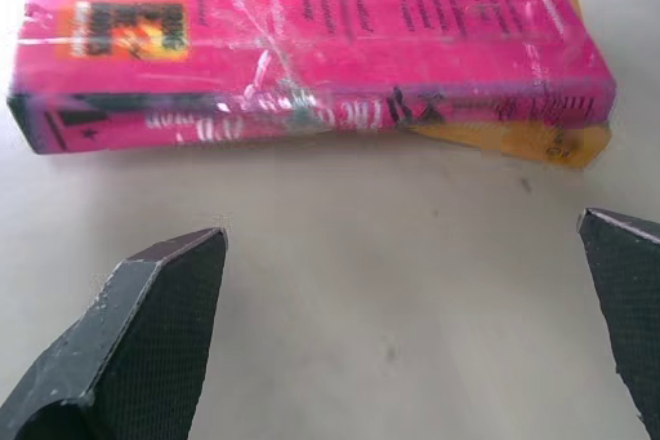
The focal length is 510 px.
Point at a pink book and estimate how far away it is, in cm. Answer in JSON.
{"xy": [186, 21], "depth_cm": 16.3}
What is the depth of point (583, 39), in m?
0.196
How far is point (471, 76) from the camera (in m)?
0.175
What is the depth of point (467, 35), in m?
0.184
